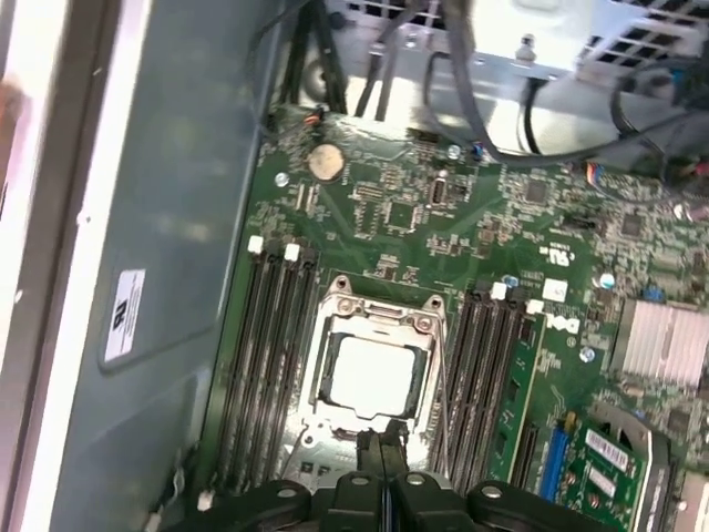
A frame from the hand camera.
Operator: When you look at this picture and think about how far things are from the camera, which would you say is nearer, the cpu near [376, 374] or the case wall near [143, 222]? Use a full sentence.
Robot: For the cpu near [376, 374] versus the case wall near [143, 222], closer to the camera is the case wall.
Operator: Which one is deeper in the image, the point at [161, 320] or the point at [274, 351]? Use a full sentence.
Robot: Comparing the point at [274, 351] with the point at [161, 320], the object at greater depth is the point at [274, 351].
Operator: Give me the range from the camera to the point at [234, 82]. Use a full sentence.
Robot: The estimated depth of the point at [234, 82] from the camera is 203 millimetres.
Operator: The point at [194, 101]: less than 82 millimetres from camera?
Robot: Nope.
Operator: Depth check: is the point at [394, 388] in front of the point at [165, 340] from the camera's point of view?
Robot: Nope.
